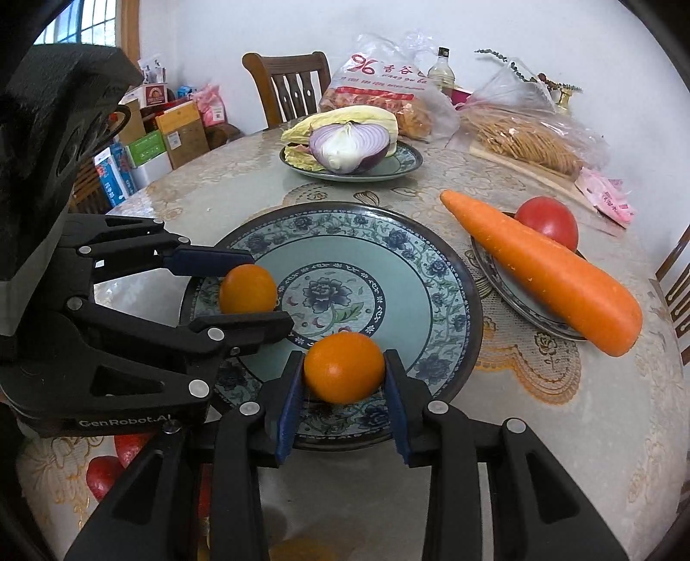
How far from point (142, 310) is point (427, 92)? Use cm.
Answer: 51.3 centimetres or so.
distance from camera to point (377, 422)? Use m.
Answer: Approximately 0.103 metres.
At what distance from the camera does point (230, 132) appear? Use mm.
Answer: Point (230, 132) sits about 1311 millimetres away.
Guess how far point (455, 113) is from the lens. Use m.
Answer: Estimated at 0.401 metres.
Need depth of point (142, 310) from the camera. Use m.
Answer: That's 0.154 metres.
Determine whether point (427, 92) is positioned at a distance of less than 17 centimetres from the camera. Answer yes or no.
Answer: no
